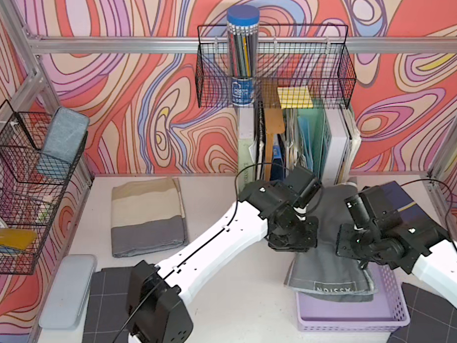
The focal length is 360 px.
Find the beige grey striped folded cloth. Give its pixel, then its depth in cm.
(148, 217), 110.9 cm
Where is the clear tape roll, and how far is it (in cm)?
(2, 222), 74.7 cm
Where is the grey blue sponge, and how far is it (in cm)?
(68, 128), 82.5 cm
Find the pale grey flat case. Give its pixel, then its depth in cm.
(73, 278), 95.7 cm
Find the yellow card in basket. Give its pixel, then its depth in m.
(14, 238), 0.683 m
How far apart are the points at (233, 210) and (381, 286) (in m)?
0.58
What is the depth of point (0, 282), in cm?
83.0
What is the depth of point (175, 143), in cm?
117.2
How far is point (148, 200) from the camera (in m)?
1.15
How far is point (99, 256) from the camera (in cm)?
102.3
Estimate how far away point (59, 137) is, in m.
0.82
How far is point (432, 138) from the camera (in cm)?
116.7
